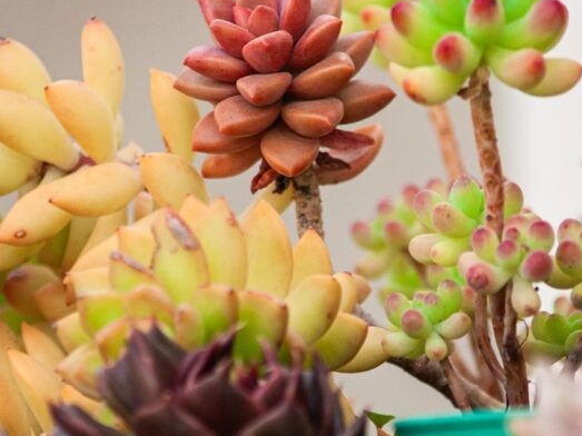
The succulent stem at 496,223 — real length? ~94 mm
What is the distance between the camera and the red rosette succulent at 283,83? ~460 mm
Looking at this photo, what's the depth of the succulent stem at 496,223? ~456 mm
